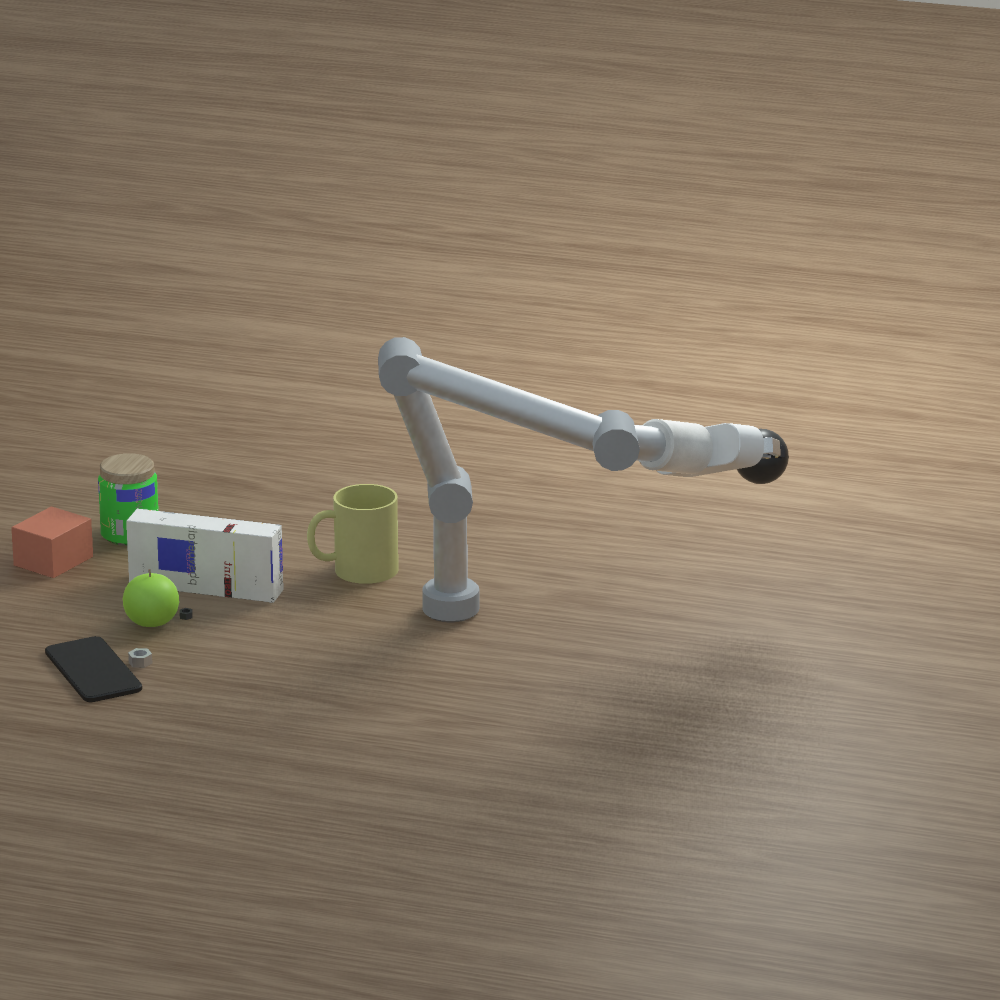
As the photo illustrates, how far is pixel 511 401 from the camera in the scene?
466.3cm

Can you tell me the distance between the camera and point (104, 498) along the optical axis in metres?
5.052

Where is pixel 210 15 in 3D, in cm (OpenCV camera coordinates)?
(-53.4, -89.3, 717.7)

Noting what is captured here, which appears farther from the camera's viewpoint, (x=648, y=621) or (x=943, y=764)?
(x=648, y=621)

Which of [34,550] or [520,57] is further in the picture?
[520,57]

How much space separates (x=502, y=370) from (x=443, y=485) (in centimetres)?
84.5

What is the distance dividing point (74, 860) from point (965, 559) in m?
1.325

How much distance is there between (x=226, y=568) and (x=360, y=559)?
0.173m

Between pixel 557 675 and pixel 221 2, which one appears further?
pixel 221 2

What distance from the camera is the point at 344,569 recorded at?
16.307 ft

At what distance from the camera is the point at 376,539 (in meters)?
4.944

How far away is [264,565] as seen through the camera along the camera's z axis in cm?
489.7

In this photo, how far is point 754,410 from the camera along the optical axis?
5.477 m

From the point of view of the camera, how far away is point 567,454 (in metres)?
5.338

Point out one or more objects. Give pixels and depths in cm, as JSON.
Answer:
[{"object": "box", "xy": [52, 542], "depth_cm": 496.3}, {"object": "jar", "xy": [125, 493], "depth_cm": 503.5}]

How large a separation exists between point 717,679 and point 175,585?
2.364 ft

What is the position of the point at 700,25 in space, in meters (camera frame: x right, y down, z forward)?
(0.366, -0.867, 7.113)

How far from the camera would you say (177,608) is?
4847 mm
